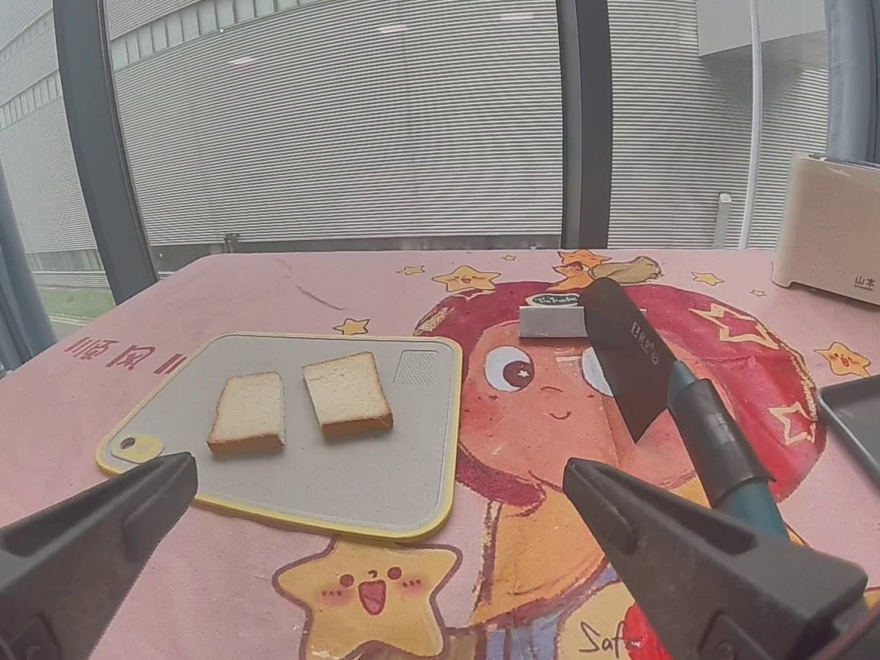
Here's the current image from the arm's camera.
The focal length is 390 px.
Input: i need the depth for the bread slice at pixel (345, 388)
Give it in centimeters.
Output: Depth: 27.6 cm.
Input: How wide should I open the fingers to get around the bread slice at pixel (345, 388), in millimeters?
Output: Best guess: 49 mm.
